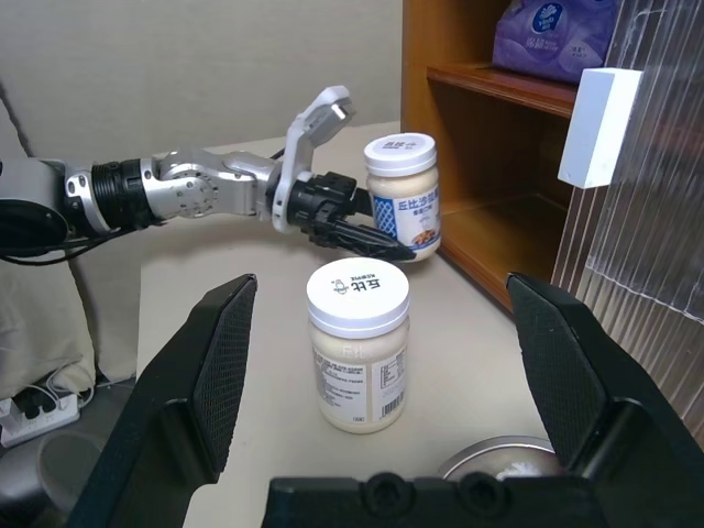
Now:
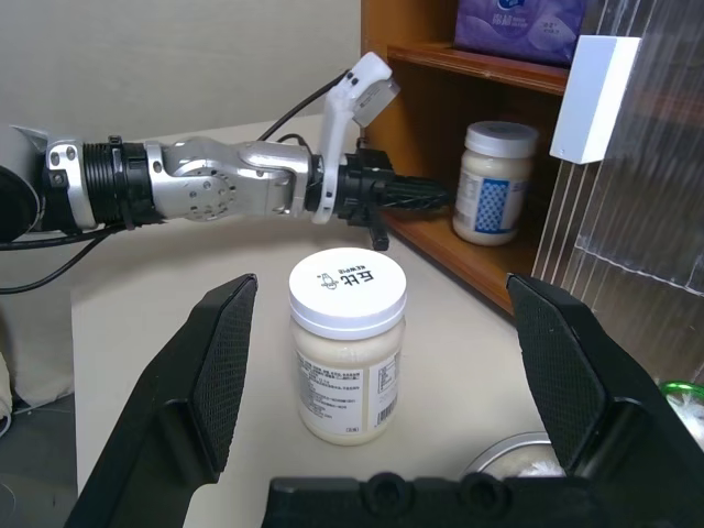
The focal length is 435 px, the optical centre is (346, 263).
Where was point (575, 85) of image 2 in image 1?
[579, 115]
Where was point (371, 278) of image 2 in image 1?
[377, 286]
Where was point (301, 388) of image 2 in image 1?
[317, 378]
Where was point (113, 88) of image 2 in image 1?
[192, 98]
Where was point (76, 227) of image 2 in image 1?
moved
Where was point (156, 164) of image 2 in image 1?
moved
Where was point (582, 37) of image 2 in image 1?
[585, 71]
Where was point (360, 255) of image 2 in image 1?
[371, 265]
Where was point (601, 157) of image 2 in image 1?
[607, 183]
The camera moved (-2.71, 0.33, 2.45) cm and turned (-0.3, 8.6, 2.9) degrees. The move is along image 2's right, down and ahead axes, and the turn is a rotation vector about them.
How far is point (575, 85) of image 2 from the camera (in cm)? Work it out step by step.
In image 1: (579, 115)
Lens distortion: small
With the camera's turn undone = (579, 115) rotated by (0.3, -8.6, -2.9) degrees = (494, 113)
Parallax in x = 494 - 575 = -81 px
Pixels from centre = 494 - 346 = 148 px
Depth = (focal length * move right - pixels from centre * move ahead) / parallax = (435 * (-2.71) - 148 * 2.45) / (-81) = (-1178.85 - 362.6) / (-81) = -1541.45 / (-81) = 19.0 cm
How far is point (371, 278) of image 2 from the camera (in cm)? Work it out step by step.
In image 1: (377, 286)
Lens distortion: small
With the camera's turn undone = (377, 286) rotated by (0.3, -8.6, -2.9) degrees = (313, 284)
Parallax in x = 313 - 371 = -58 px
Pixels from centre = 313 - 346 = -33 px
Depth = (focal length * move right - pixels from centre * move ahead) / parallax = (435 * (-2.71) - (-33) * 2.45) / (-58) = (-1178.85 - (-80.85)) / (-58) = -1098 / (-58) = 18.9 cm
